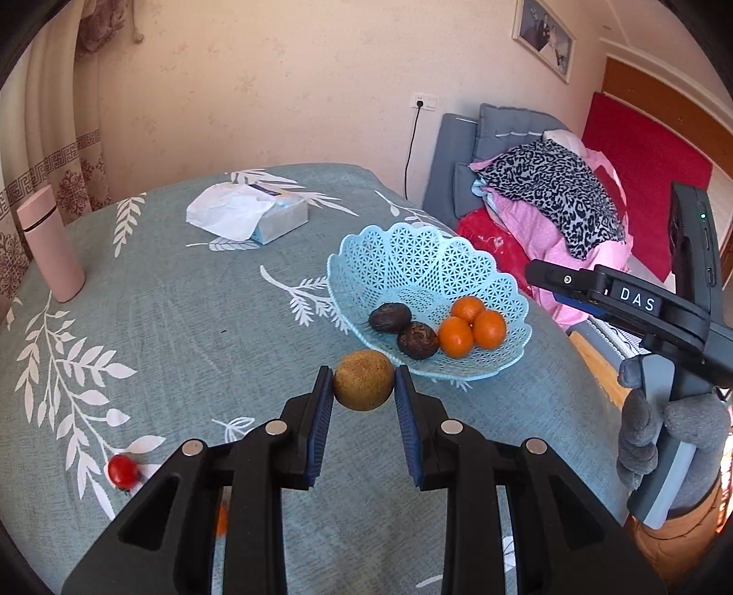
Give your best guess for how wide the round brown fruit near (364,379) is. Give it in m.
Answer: ~0.025 m
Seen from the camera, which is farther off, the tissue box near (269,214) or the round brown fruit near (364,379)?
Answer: the tissue box
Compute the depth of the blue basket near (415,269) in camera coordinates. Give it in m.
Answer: ~0.352 m
